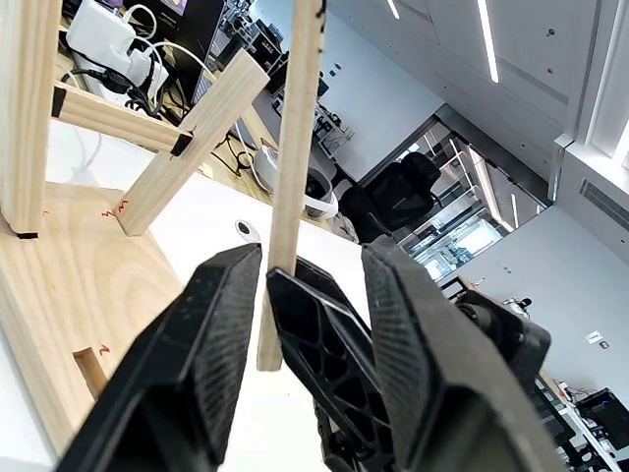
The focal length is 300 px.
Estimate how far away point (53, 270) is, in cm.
23.4
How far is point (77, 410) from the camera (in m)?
0.189
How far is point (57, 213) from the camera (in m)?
0.269
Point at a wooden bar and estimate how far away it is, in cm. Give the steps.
Location: (243, 79)
Edge pixels: (122, 226), (257, 63)
Span in the image = √((257 - 122)² + (226 - 63)²) = 212 px
Actual span ≈ 21.1 cm
Distance = focal length × actual span / span in the image = 300 × 21.1 / 212 = 29.9 cm
